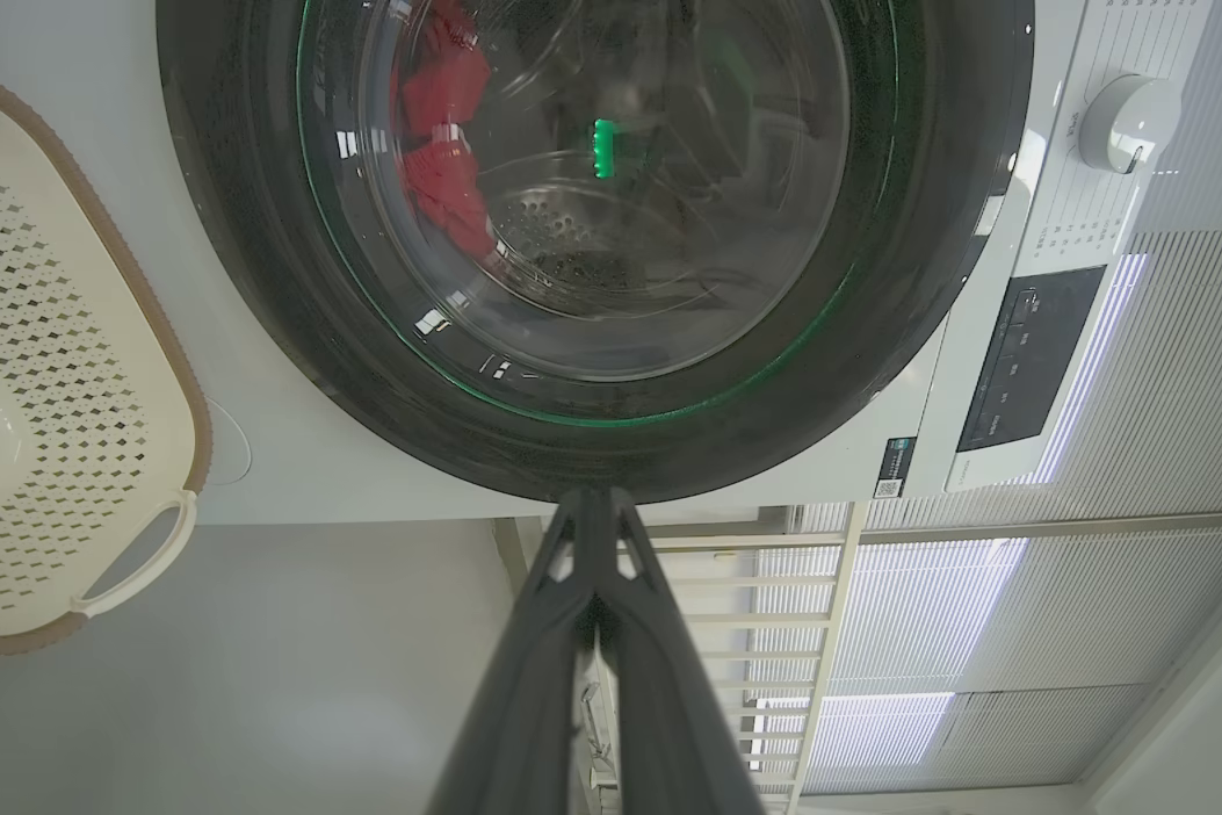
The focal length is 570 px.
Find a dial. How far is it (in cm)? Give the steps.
Pixel: (1129, 121)
Endpoints: (1106, 171), (1149, 77)
Size in the image = √((1149 - 1106)² + (171 - 77)²) = 103 px
Physical size ≈ 5.9 cm
Depth = focal length · physical size / size in the image = 570 · 5.9 / 103 = 32.7 cm
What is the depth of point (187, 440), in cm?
43.0
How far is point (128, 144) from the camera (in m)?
0.362
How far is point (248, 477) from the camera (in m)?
0.474
